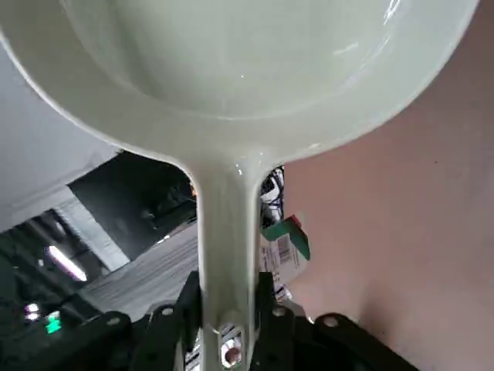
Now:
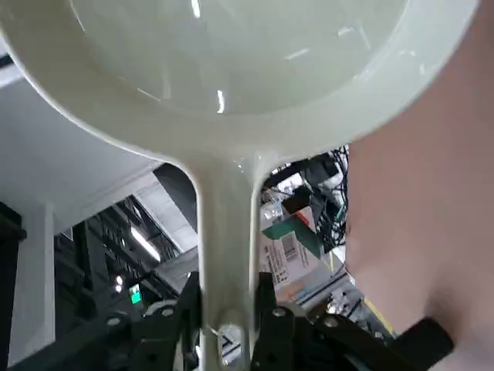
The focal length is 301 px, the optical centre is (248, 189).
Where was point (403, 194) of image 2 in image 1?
[338, 207]
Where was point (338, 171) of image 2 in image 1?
[274, 187]
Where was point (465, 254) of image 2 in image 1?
[395, 264]
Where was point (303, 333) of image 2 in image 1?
on the gripper
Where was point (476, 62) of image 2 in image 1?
hidden
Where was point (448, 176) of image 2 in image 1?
[381, 190]
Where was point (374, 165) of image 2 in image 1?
[311, 177]
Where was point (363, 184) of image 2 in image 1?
[300, 196]
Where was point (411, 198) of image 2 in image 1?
[345, 210]
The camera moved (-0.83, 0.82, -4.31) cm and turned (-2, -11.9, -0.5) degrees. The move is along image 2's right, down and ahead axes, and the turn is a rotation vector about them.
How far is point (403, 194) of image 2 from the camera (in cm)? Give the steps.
Match in image 1: (338, 207)
Lens distortion: small
Corrected for the turn = (338, 207) rotated by (2, 11.9, 0.5) degrees = (411, 199)
Shift in x = 411 − 403 = 8 px, too small to triangulate
Depth by eye ≈ 61.8 cm
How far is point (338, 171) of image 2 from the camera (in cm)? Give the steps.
Match in image 1: (274, 187)
Lens distortion: small
Corrected for the turn = (274, 187) rotated by (2, 11.9, 0.5) degrees = (339, 177)
Shift in y = 177 − 171 = 6 px, too small to triangulate
Depth by eye ≈ 83.9 cm
